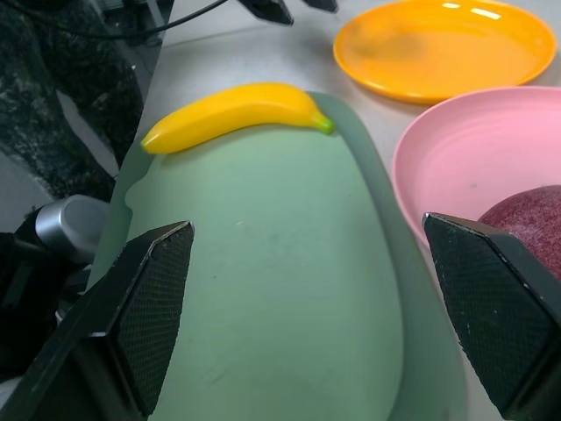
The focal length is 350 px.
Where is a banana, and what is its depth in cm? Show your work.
Position in the image: (252, 104)
Opposite edges: (156, 125), (316, 105)
Size in pixels = sqrt((316 - 156)^2 + (125 - 105)^2) = 161 px
Real size: about 13.6 cm
Depth = focal length * real size / size in pixels = 350 * 13.6 / 161 = 29.6 cm
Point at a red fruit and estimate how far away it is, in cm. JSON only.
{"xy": [529, 215], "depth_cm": 17.0}
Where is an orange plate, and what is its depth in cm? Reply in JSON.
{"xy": [423, 52], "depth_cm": 36.3}
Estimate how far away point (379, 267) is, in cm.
20.6
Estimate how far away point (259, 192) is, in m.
0.26
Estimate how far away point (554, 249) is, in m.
0.16
